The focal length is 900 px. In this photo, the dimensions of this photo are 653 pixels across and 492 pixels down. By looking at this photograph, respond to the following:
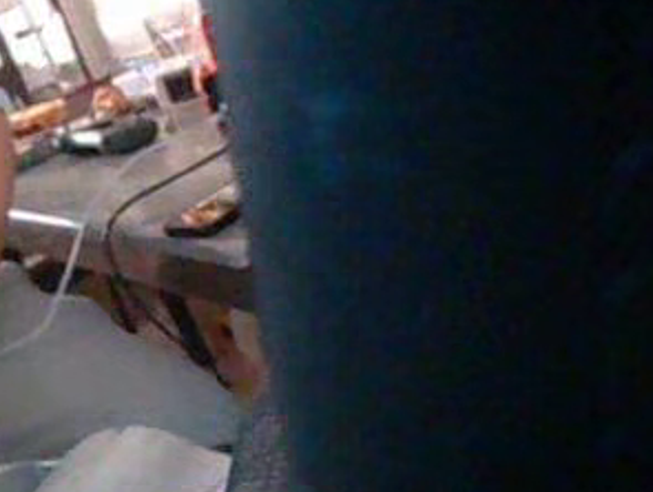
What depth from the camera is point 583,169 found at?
0.162ft

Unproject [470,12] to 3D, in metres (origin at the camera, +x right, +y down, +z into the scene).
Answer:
(0.008, -0.013, 0.047)

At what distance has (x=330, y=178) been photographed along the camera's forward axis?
2.24 inches

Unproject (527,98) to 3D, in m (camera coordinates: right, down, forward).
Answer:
(0.011, -0.008, 0.048)

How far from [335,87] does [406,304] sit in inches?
0.59

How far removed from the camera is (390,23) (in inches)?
1.93

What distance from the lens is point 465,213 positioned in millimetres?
53

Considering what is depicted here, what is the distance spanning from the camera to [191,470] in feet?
0.79

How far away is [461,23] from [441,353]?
0.02 meters

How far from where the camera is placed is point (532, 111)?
49 mm

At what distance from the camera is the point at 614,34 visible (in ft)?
0.15

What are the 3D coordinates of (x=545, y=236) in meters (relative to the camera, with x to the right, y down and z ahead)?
(0.013, -0.001, 0.052)

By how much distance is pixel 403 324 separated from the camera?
0.193 feet

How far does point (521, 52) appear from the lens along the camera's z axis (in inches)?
1.85
